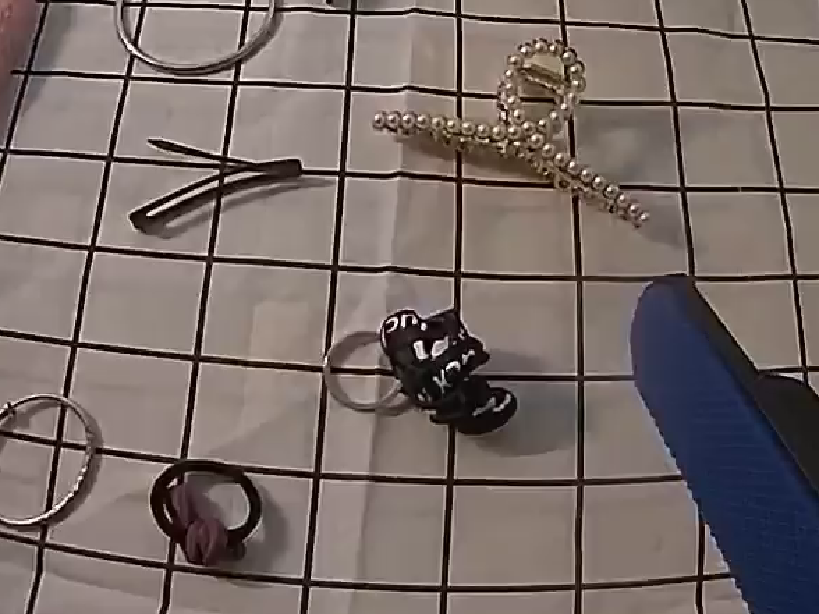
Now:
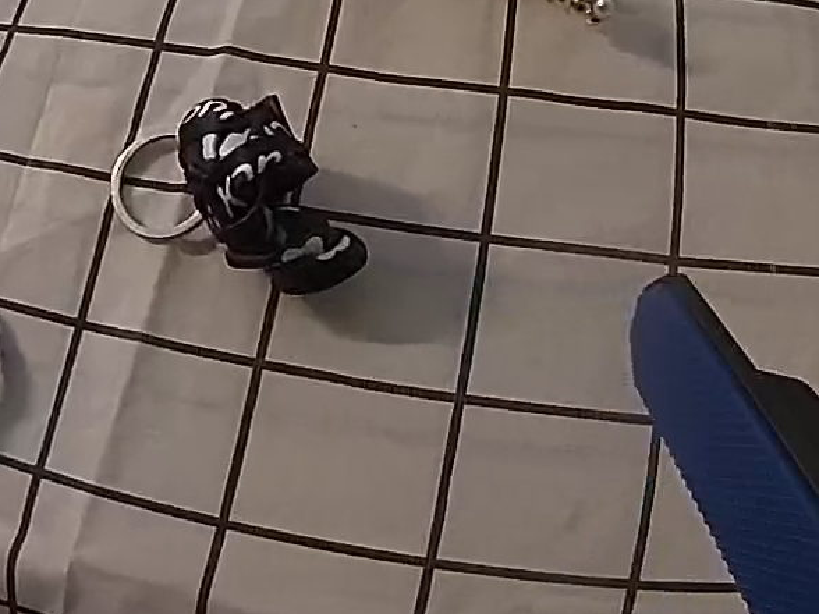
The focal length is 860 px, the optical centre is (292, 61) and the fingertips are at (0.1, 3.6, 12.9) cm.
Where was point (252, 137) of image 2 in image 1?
[453, 342]
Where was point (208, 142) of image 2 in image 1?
[418, 347]
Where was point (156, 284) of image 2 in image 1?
[371, 440]
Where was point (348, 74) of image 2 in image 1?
[476, 277]
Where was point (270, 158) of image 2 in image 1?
[468, 355]
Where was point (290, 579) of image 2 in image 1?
out of view
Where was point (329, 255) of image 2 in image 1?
[500, 408]
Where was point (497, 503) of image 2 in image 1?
[613, 541]
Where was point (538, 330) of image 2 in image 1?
[621, 432]
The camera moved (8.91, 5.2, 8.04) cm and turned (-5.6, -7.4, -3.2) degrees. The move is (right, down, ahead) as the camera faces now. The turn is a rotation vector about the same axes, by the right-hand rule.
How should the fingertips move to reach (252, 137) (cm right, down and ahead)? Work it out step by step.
Match in image 1: (453, 342)
Lens distortion: small
Corrected for the turn = (453, 342) rotated by (5.6, 7.4, 3.2) degrees = (551, 270)
Parallax in x = 551 - 252 = 299 px
Pixels from centre = 551 - 292 = 259 px
Depth = (focal length * move right - pixels from centre * move ahead) / parallax = (860 * 8.91 - 259 * 8.04) / 299 = (7662.6 - 2082.36) / 299 = 5580.24 / 299 = 18.7 cm
Right of the camera = (x - centre x) * depth / focal length = (252 - 292) * 18.7 / 860 = -0.9 cm
Down from the camera = (y - centre y) * depth / focal length = (137 - 61) * 18.7 / 860 = 1.7 cm
From the fingertips = (right, down, depth) - fingertips = (-0.9, 1.7, 18.7) - (0.1, 3.6, 12.9) = (-1.0, -1.9, 5.8) cm
Would the fingertips close on that exact spot? no
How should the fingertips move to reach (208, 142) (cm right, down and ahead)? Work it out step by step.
Match in image 1: (418, 347)
Lens distortion: small
Corrected for the turn = (418, 347) rotated by (5.6, 7.4, 3.2) degrees = (515, 272)
Parallax in x = 515 - 208 = 307 px
Pixels from centre = 515 - 292 = 223 px
Depth = (focal length * move right - pixels from centre * move ahead) / parallax = (860 * 8.91 - 223 * 8.04) / 307 = (7662.6 - 1792.92) / 307 = 5869.68 / 307 = 19.1 cm
Right of the camera = (x - centre x) * depth / focal length = (208 - 292) * 19.1 / 860 = -1.9 cm
Down from the camera = (y - centre y) * depth / focal length = (142 - 61) * 19.1 / 860 = 1.8 cm
From the fingertips = (right, down, depth) - fingertips = (-1.9, 1.8, 19.1) - (0.1, 3.6, 12.9) = (-2.0, -1.8, 6.2) cm
Would the fingertips close on that exact spot? no
